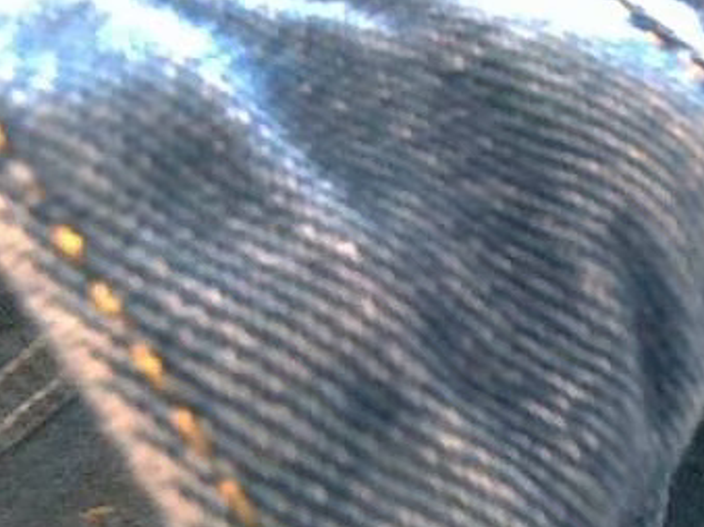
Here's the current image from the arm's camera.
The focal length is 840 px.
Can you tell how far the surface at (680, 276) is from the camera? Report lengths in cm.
Roughly 5.9 cm.
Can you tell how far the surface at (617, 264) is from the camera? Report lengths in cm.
Roughly 5.9 cm.
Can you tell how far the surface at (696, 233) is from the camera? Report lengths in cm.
Roughly 5.9 cm.
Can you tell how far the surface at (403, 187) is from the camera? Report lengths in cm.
Roughly 6.2 cm.
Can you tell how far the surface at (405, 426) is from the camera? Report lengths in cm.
Roughly 5.9 cm.
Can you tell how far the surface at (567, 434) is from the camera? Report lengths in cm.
Roughly 5.9 cm.
